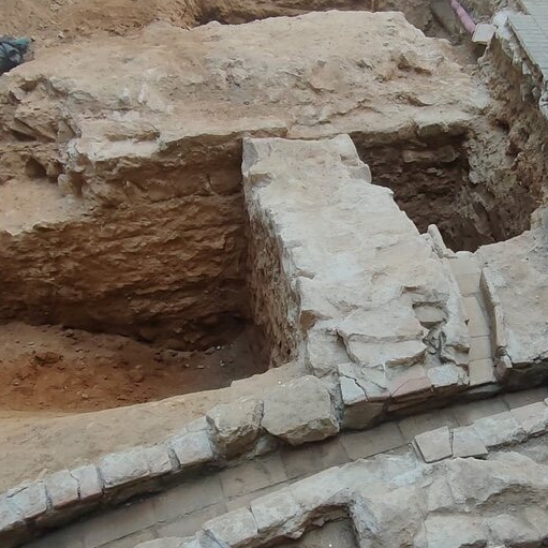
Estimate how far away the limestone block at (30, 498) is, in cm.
278.9
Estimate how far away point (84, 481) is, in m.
2.857
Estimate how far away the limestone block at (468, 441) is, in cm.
296.7
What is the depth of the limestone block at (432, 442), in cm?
298.4
